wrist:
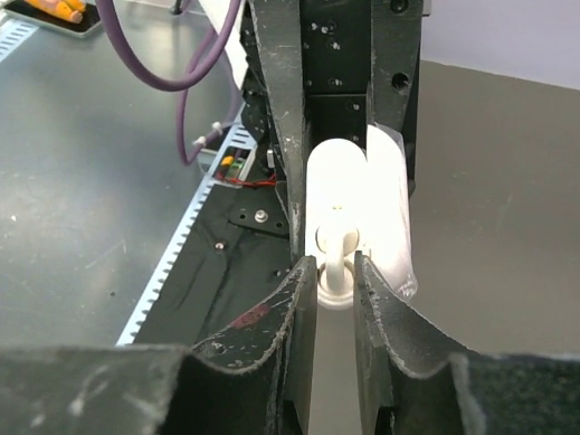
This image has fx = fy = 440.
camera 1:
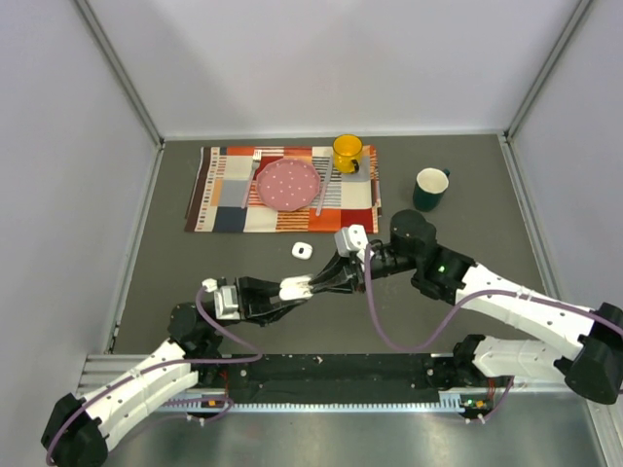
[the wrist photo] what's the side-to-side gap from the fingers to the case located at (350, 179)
0.5 cm to the right

